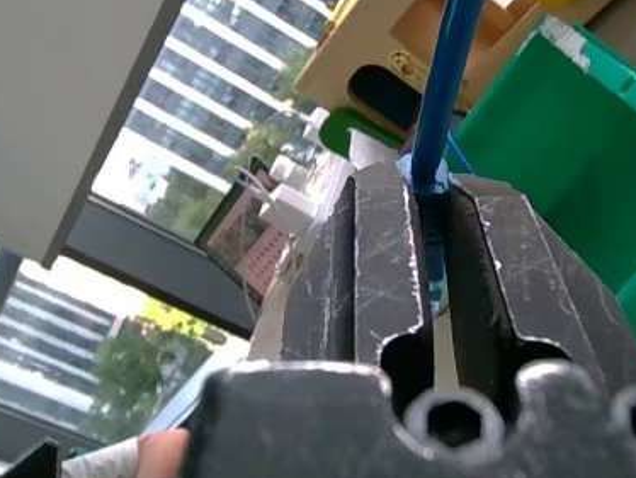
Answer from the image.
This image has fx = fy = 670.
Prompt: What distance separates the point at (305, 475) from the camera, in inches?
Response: Maybe 1.7in.

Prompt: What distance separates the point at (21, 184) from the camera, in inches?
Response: Maybe 54.0in.

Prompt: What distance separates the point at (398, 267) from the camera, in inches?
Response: Maybe 2.8in.

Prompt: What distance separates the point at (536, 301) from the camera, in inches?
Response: Maybe 2.7in.

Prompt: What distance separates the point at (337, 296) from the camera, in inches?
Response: Maybe 2.8in.

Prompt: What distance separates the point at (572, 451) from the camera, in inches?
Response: Maybe 1.7in.

